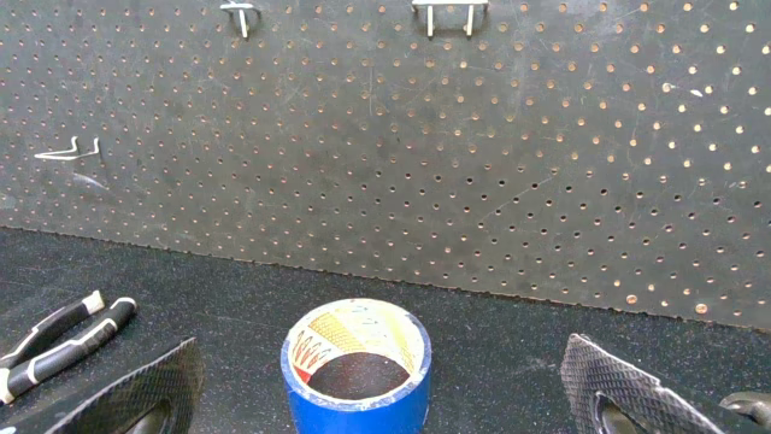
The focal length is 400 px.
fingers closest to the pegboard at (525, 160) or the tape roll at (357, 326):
the tape roll
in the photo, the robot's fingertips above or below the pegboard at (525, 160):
below
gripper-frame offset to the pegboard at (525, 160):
right: 10.9 cm, down: 3.3 cm, forward: 22.7 cm
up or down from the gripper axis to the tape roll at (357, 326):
down
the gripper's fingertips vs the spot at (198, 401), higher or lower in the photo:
higher
